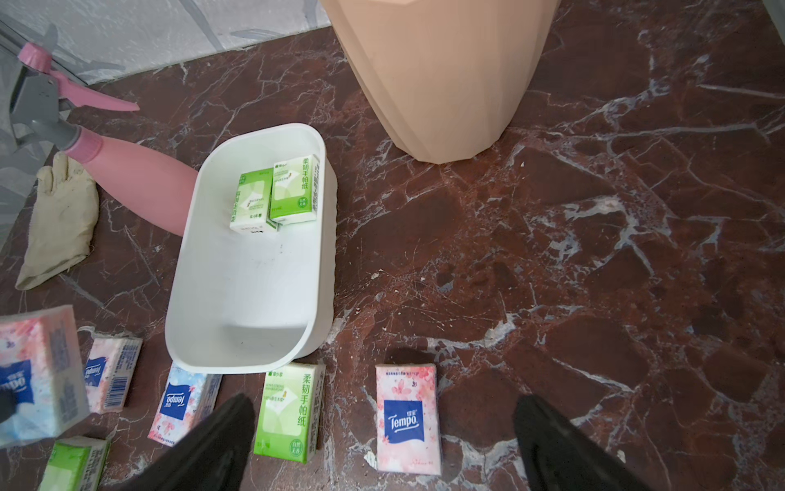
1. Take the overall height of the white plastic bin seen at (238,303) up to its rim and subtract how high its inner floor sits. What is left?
0.062 m
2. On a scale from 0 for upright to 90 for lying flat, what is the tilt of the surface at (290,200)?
86°
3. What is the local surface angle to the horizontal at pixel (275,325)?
1°
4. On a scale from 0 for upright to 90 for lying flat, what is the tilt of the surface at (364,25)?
4°
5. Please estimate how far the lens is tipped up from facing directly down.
23°
